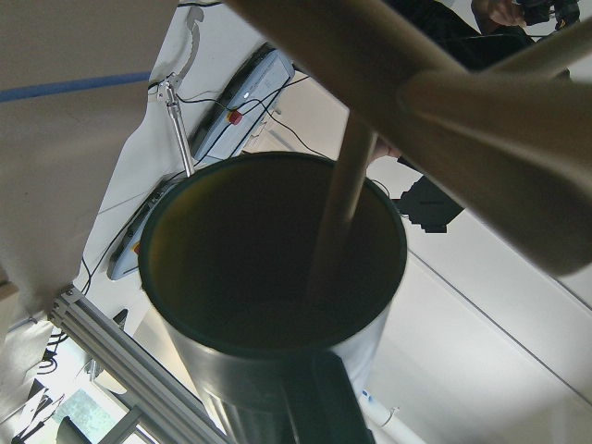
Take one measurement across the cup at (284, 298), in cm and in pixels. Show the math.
Actual span ≈ 6.6 cm
Edge pixels: (150, 298), (391, 298)
Span in the image = 391 - 150 = 241 px
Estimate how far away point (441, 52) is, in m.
0.111
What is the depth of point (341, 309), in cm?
17.3
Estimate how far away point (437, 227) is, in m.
1.005
